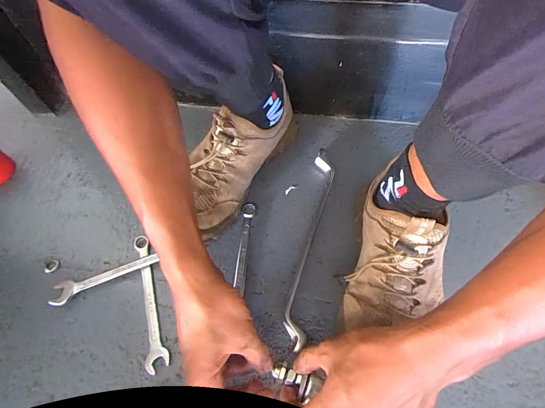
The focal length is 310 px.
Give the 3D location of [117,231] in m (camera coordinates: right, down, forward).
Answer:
(-0.226, 0.039, 0.447)

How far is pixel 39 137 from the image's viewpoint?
0.533 m

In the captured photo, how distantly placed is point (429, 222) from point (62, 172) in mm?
542

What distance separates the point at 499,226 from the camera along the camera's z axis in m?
0.436

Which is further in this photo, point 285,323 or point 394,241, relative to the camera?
point 285,323

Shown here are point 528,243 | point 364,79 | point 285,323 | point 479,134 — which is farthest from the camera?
point 364,79

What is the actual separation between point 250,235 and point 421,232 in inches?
8.67

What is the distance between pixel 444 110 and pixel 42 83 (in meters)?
0.632

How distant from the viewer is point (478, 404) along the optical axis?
0.339 meters

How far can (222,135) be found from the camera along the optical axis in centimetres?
39.9

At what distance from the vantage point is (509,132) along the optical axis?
6.27 inches

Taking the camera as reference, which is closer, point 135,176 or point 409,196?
point 135,176

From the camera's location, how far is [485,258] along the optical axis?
0.426 m

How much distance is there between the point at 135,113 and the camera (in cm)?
26.7

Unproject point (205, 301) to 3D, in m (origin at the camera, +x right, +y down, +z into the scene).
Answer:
(-0.060, 0.088, 0.275)

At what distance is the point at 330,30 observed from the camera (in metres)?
0.420

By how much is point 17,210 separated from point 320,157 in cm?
47.0

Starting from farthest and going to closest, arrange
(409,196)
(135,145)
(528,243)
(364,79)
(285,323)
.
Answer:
(364,79) → (285,323) → (409,196) → (135,145) → (528,243)

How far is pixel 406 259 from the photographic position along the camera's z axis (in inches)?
12.51

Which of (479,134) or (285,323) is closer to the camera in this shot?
(479,134)

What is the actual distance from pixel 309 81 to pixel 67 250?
43.5 centimetres

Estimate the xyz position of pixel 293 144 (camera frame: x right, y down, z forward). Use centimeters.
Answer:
(3.5, -9.9, 50.9)

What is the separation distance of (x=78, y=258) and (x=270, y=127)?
318 mm
